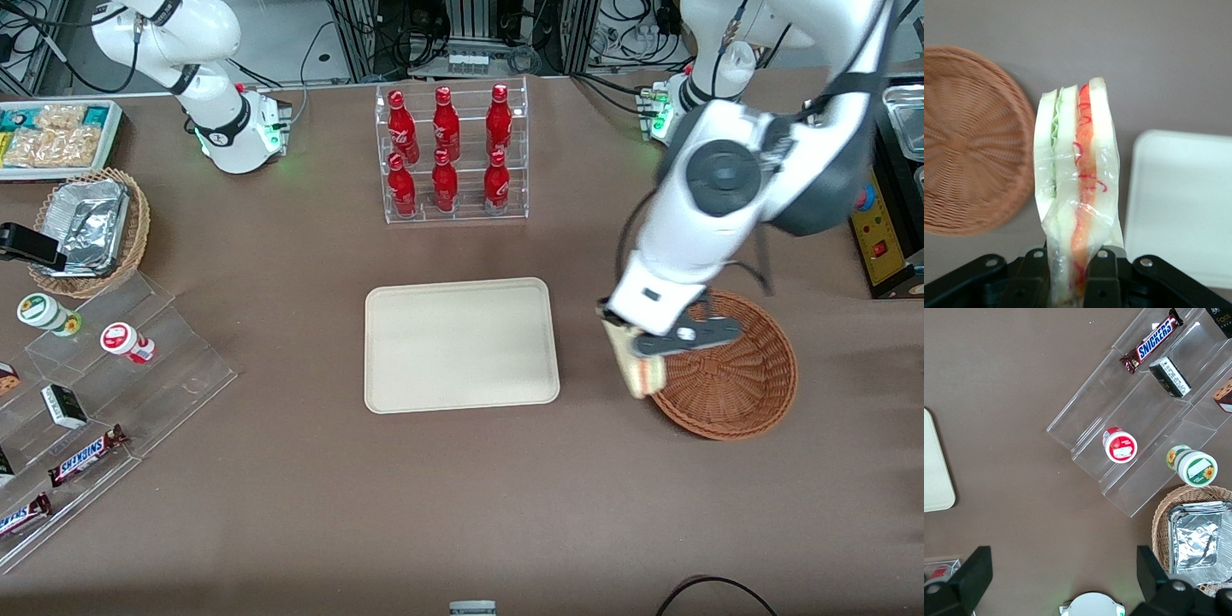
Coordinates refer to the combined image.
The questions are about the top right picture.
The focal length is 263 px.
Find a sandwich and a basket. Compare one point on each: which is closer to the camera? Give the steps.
Sandwich: pixel (1076, 187), depth ≈ 13.4 cm
Basket: pixel (948, 139), depth ≈ 43.8 cm
Compare the depths: 13.4 < 43.8
Closer to the camera: sandwich
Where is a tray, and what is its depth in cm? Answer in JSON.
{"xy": [1225, 206], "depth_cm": 44.8}
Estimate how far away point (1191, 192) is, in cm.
44.6
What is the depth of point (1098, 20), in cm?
41.4
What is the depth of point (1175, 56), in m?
0.418
